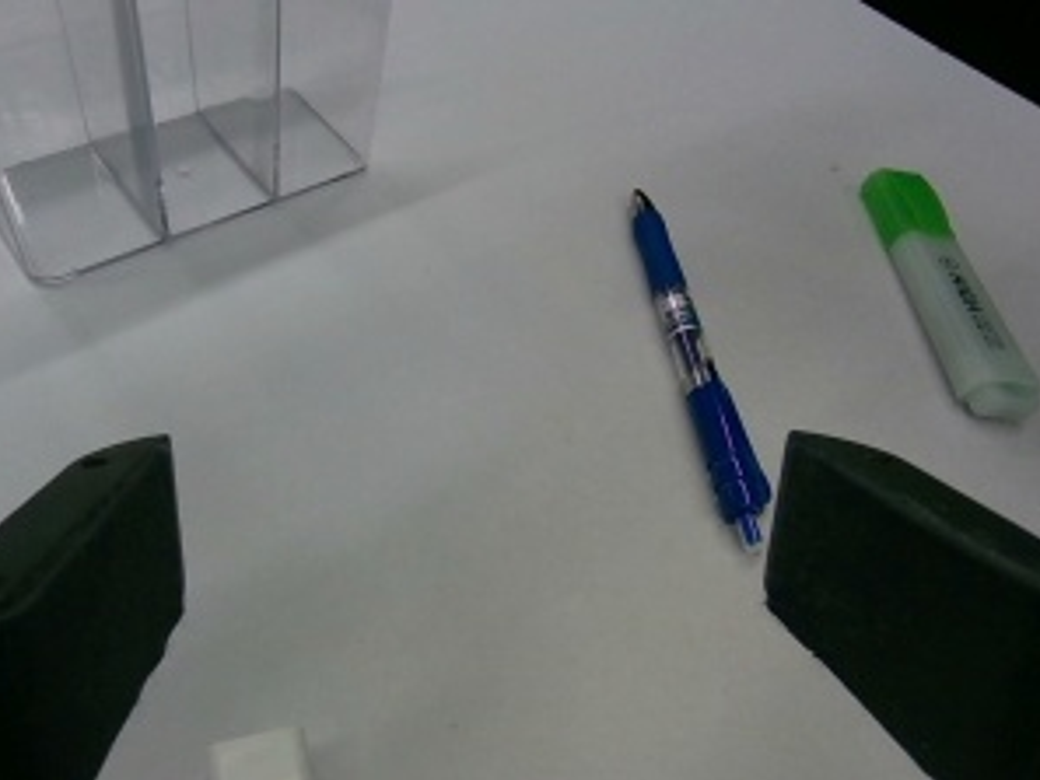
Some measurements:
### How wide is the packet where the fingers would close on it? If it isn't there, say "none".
none

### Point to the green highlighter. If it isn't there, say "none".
(954, 295)

